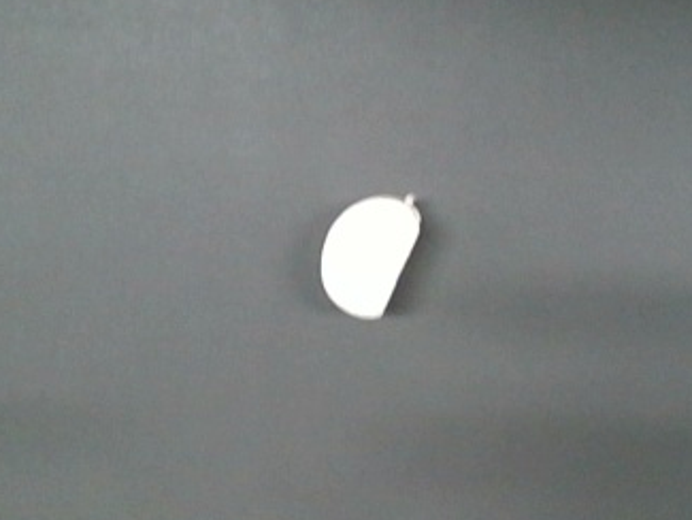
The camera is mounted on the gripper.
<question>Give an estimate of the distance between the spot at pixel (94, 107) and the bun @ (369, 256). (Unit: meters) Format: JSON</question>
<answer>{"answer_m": 0.171}</answer>
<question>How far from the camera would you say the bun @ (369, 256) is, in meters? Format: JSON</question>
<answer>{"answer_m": 0.427}</answer>
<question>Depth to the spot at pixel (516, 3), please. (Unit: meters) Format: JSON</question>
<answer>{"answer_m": 0.431}</answer>
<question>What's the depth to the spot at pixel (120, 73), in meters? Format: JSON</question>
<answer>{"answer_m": 0.462}</answer>
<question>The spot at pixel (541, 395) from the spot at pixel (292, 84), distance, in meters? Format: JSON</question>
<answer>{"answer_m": 0.220}</answer>
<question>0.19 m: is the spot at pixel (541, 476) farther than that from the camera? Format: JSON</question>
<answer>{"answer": true}</answer>
